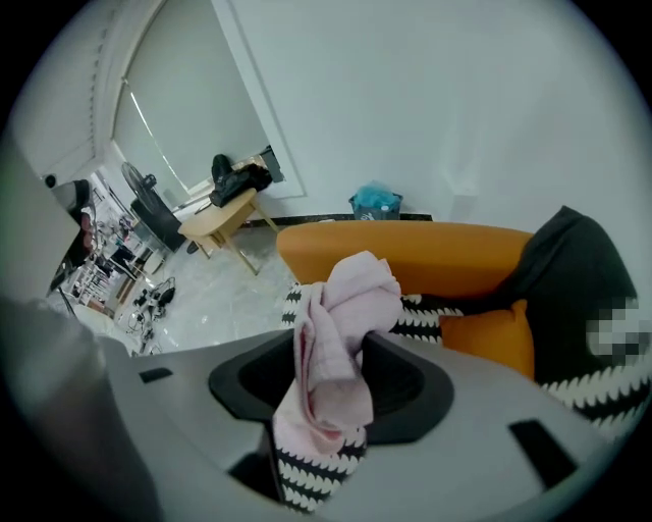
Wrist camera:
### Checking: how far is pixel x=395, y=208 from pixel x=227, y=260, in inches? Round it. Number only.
55

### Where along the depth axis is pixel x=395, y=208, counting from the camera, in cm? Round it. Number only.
77

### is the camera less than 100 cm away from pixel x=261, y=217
no

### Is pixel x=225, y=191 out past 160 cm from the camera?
no

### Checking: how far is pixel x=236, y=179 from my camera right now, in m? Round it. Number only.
0.91

